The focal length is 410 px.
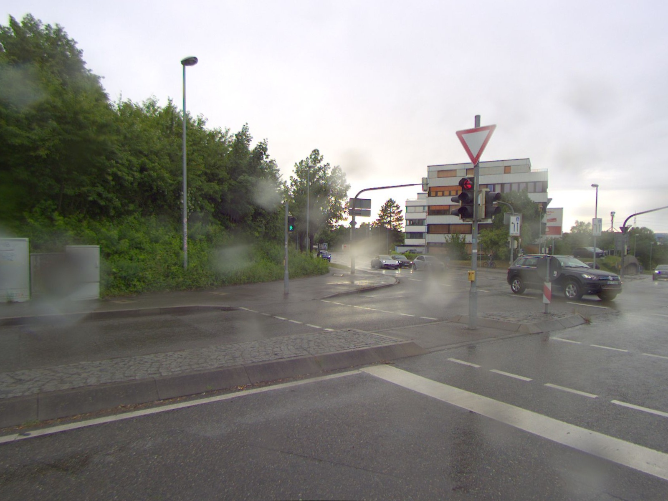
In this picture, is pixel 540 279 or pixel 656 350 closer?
pixel 656 350

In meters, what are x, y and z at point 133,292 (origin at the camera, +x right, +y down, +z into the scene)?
(-6.17, 1.23, 12.40)

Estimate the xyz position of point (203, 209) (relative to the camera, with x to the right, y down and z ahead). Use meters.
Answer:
(-7.33, -2.19, 22.75)

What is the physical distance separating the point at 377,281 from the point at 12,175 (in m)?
14.3

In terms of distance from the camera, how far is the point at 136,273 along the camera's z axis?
1301 cm

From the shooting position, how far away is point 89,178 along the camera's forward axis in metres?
14.0

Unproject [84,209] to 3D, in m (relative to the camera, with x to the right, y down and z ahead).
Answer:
(-9.65, -1.50, 15.55)

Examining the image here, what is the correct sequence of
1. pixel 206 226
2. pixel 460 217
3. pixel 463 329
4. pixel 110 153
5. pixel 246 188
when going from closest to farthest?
pixel 463 329 < pixel 460 217 < pixel 110 153 < pixel 206 226 < pixel 246 188

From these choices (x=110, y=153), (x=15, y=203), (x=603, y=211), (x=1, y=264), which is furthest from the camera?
(x=603, y=211)

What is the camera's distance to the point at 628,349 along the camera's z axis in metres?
7.05

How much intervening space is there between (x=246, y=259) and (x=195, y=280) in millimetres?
3289

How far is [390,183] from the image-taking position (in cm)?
3011

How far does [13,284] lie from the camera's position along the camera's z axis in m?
10.1

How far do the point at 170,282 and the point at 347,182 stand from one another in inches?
1470

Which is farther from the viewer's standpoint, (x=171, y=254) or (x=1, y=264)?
(x=171, y=254)

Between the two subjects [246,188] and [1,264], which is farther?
[246,188]

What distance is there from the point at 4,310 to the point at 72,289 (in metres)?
1.52

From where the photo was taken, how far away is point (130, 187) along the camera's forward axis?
1655cm

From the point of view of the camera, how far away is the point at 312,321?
8699mm

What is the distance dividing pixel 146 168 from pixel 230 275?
5.39 m

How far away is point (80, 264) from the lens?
11.0 m

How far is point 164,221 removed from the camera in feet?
59.8

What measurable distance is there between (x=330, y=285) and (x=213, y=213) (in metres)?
9.00
